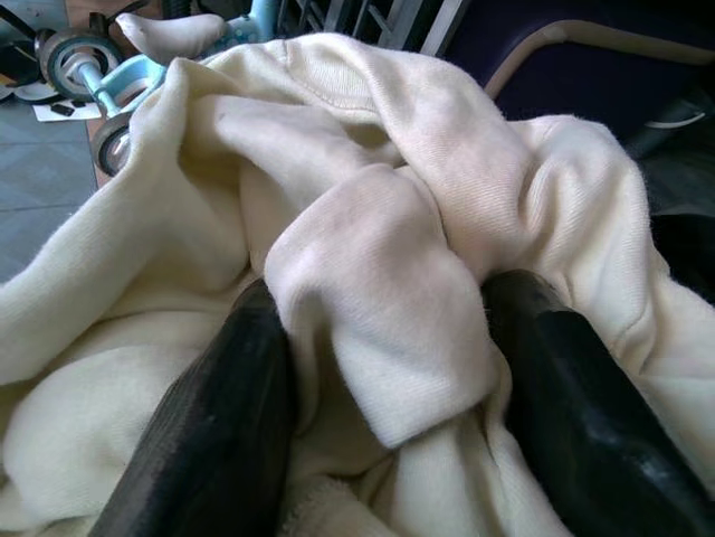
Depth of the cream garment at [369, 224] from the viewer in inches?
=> 2.6
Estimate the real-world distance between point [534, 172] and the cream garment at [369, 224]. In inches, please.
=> 1.7
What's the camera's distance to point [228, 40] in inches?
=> 37.0
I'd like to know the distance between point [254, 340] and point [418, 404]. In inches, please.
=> 1.0
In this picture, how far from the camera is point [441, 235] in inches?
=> 3.0
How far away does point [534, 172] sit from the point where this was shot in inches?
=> 3.6
